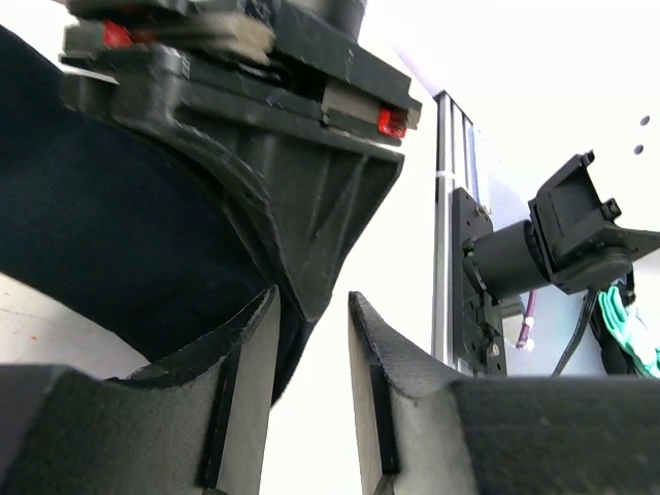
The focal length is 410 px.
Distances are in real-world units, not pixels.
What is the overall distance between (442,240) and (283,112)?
30.7 cm

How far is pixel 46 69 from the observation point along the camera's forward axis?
171 mm

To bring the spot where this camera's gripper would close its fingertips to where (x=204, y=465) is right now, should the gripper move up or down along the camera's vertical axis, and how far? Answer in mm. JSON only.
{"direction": "down", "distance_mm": 19}

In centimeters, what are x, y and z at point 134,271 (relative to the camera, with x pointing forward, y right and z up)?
(16.8, -8.1, -0.9)

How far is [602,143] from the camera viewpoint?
28.7 centimetres

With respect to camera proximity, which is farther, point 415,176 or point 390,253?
point 415,176

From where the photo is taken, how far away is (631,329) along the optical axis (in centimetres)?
60.6

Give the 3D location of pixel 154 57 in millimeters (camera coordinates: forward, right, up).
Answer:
(80, -35, 39)

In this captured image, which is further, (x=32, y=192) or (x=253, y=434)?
(x=32, y=192)

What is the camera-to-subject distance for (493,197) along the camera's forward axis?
53.1 centimetres

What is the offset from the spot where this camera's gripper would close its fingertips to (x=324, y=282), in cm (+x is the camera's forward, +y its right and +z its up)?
(2.1, 0.4, 0.4)

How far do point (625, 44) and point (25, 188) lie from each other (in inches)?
23.99

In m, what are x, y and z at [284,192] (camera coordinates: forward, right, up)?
(0.129, -0.014, 0.018)

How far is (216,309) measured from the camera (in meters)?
0.19

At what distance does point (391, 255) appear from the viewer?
1.033 feet

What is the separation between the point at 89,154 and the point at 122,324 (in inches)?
2.94

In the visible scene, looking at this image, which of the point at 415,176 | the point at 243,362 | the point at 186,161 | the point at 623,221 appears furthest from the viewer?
the point at 415,176

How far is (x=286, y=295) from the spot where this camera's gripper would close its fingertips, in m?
0.03

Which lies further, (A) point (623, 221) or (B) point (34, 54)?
(A) point (623, 221)

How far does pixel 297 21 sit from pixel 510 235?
312mm

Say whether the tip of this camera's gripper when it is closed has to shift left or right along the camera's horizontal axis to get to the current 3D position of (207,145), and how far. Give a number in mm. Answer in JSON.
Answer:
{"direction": "left", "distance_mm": 22}

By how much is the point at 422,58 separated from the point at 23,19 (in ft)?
1.51

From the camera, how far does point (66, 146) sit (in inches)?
6.54

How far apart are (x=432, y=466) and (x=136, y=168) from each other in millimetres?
181

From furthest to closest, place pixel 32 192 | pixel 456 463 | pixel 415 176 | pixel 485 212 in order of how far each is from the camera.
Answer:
1. pixel 485 212
2. pixel 415 176
3. pixel 32 192
4. pixel 456 463

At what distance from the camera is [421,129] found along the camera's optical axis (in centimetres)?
45.6

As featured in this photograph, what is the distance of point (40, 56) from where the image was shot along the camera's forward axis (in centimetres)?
17.2
